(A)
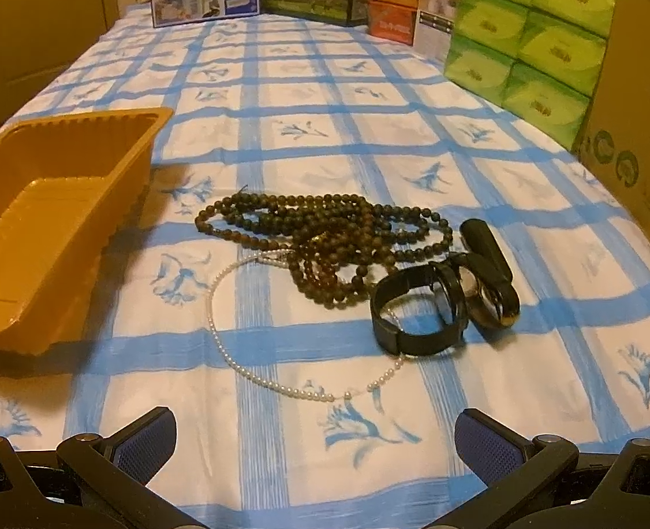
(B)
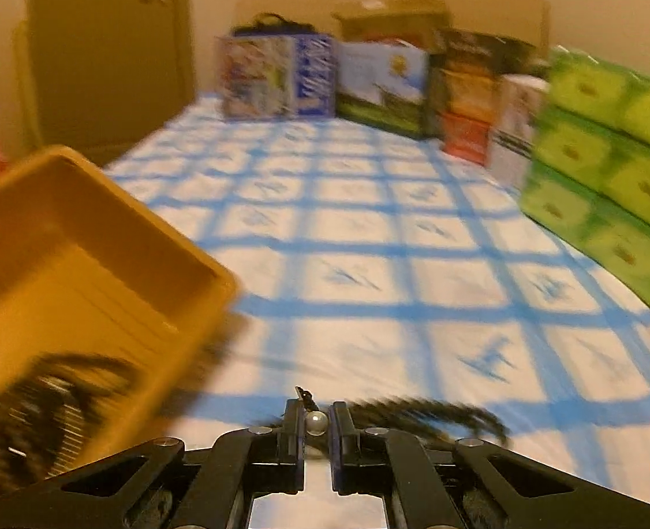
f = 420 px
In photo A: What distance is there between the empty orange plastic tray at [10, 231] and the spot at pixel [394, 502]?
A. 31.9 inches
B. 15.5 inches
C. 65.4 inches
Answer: B
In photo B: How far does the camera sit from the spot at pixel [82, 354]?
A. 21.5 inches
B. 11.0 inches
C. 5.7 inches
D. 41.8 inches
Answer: B
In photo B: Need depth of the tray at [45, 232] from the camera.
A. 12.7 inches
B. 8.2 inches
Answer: A
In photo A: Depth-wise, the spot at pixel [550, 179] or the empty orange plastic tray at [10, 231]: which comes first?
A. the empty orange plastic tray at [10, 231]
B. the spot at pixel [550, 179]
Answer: A
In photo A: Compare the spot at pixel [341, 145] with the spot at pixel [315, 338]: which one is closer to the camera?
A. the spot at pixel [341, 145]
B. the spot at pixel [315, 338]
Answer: B
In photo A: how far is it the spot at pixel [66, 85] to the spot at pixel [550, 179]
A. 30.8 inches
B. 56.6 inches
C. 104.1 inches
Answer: A
